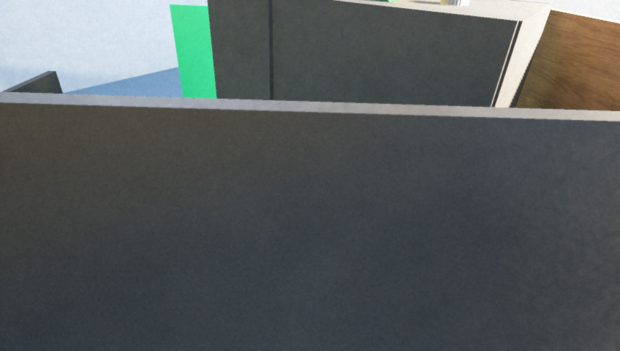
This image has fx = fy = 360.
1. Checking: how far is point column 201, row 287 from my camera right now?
31.7cm or so.
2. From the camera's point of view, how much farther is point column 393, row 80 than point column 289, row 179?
It's 19.4cm farther away.
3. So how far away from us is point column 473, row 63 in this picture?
39.2cm or so.
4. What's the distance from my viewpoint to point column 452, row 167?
Its depth is about 25.8cm.
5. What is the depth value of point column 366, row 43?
45.5cm or so.
